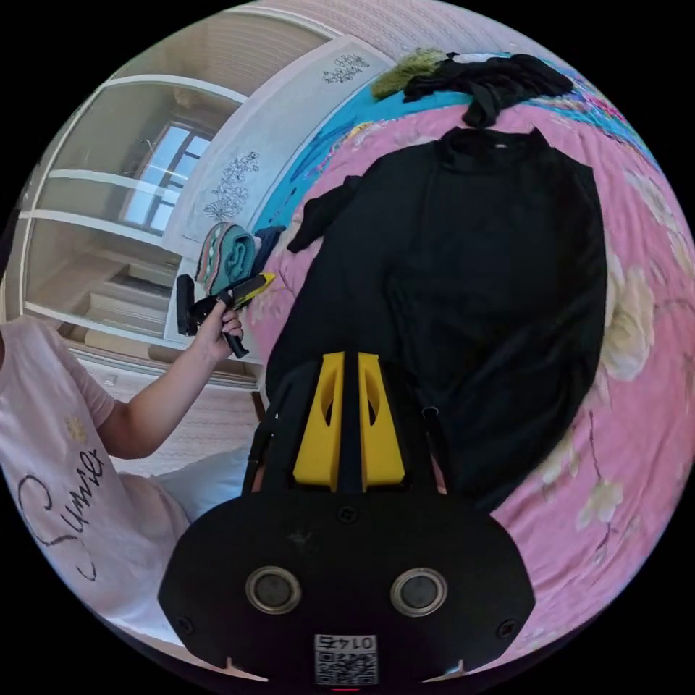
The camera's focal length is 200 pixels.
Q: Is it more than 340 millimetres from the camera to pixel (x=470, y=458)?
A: no
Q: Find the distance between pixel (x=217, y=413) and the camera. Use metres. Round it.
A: 1.32 metres
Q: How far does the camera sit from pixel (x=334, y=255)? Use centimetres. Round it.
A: 33 centimetres
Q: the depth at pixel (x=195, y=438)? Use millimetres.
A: 1065 millimetres
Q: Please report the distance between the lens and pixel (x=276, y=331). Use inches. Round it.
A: 18 inches
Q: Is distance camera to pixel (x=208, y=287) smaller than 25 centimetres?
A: no
